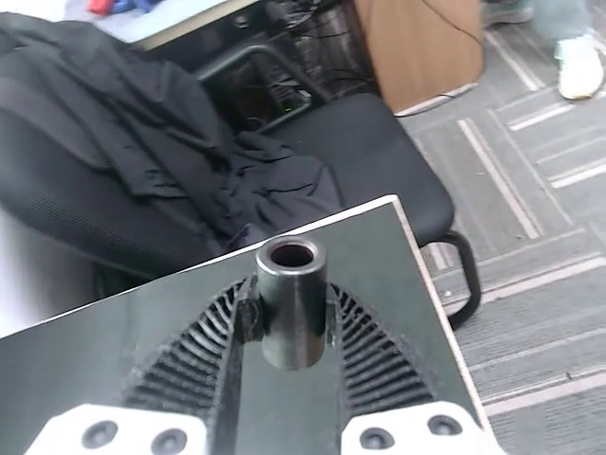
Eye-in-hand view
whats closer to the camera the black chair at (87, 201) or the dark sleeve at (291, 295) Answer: The dark sleeve is closest.
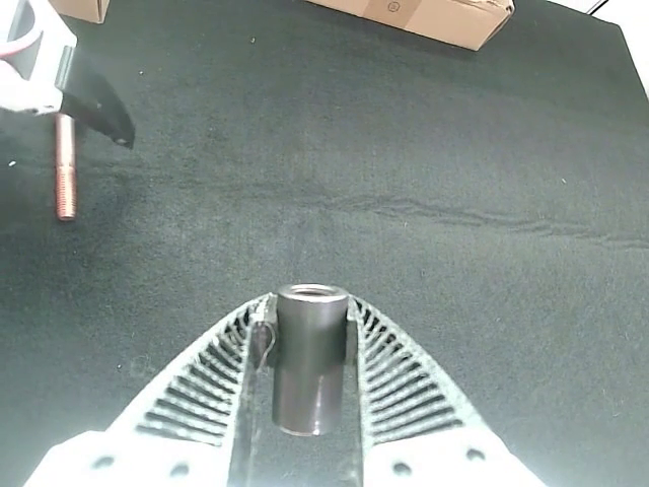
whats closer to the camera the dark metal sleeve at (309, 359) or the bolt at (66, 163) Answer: The dark metal sleeve is closest.
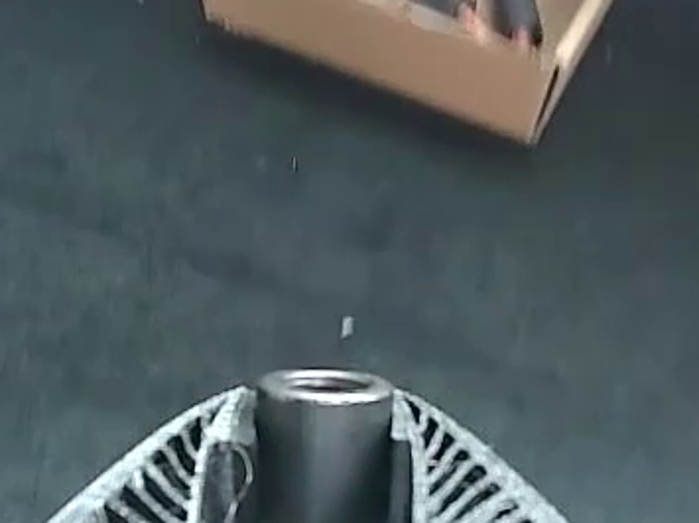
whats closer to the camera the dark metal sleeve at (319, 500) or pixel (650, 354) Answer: The dark metal sleeve at (319, 500) is closest.
